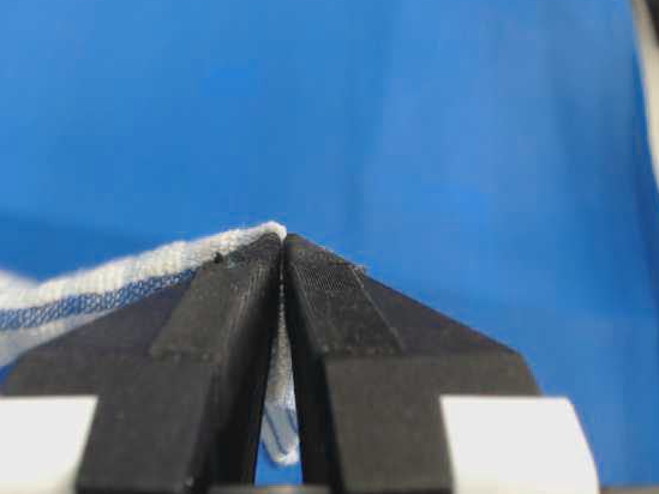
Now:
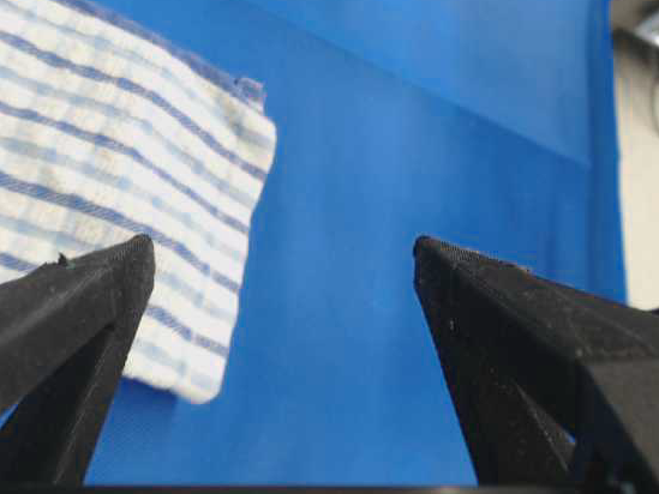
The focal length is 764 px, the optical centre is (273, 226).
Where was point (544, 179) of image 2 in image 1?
[599, 332]
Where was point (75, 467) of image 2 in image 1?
on the gripper
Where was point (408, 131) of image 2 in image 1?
hidden
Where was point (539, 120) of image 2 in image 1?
[584, 265]
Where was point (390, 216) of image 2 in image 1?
hidden
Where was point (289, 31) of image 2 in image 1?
hidden
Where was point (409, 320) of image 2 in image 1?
out of view
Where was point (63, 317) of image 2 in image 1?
on the gripper
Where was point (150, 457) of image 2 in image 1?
out of view
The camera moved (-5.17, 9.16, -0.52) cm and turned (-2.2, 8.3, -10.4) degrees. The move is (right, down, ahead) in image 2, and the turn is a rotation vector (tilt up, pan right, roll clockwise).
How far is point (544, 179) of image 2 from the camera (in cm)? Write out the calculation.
Same point in image 1: (599, 332)
Lens distortion: small
Without the rotation = (599, 332) rotated by (2.2, -8.3, 10.4) degrees = (454, 342)
Disparity in y = 342 - 179 = 163 px
Pixels from centre = 342 - 226 = 116 px
Depth = (focal length * move down - pixels from centre * move ahead) / disparity = (764 * 9.16 - 116 * (-0.52)) / 163 = (6998.24 - (-60.32)) / 163 = 7058.56 / 163 = 43.3 cm
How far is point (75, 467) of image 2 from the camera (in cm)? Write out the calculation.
Same point in image 1: it moves with the camera, so can't triangulate
Estimated depth ~ 12.6 cm
